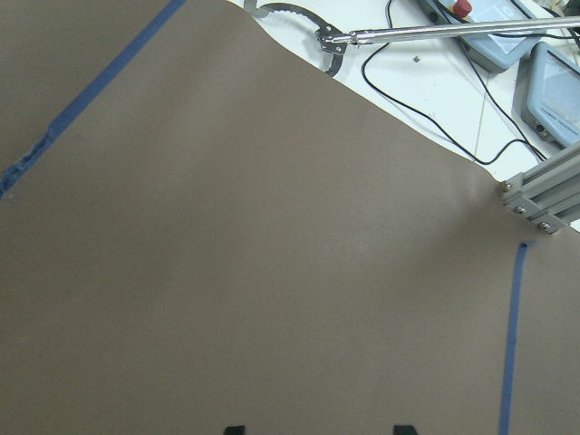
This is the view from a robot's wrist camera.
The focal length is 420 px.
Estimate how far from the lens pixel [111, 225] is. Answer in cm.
27.5 cm

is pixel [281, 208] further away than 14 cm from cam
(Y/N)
Y

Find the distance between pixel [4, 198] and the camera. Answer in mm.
258 mm

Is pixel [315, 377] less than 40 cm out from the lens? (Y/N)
Y

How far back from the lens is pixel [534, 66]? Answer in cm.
74.4 cm

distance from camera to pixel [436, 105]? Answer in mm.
634 mm

